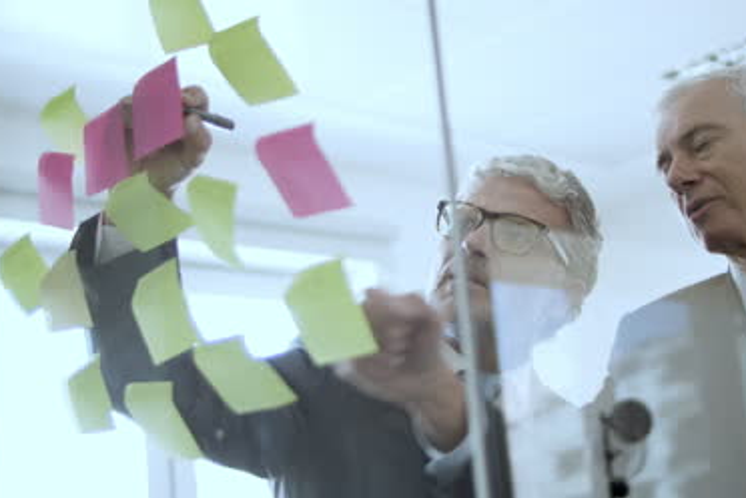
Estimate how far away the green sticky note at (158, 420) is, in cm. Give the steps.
Opposite edges: (126, 386), (201, 457)
Physical size ≈ 7.7 cm
Size in pixels = √((201 - 126)² + (457 - 386)²) = 103 px
Focal length ≈ 1090 px
Distance from the camera = focal length × physical size / size in pixels = 1090 × 7.7 / 103 = 81.5 cm
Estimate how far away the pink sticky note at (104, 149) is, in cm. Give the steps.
Opposite edges: (107, 109), (110, 188)
Physical size ≈ 6.4 cm
Size in pixels = √((110 - 107)² + (188 - 109)²) = 79 px
Distance from the camera = focal length × physical size / size in pixels = 1090 × 6.4 / 79 = 88.3 cm
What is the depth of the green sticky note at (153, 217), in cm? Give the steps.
Opposite edges: (113, 187), (170, 239)
Physical size ≈ 6.0 cm
Size in pixels = √((170 - 113)² + (239 - 187)²) = 77 px
Distance from the camera = focal length × physical size / size in pixels = 1090 × 6.0 / 77 = 84.9 cm
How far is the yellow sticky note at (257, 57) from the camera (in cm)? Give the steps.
Opposite edges: (228, 27), (270, 101)
Physical size ≈ 6.5 cm
Size in pixels = √((270 - 228)² + (101 - 27)²) = 85 px
Distance from the camera = focal length × physical size / size in pixels = 1090 × 6.5 / 85 = 83.4 cm
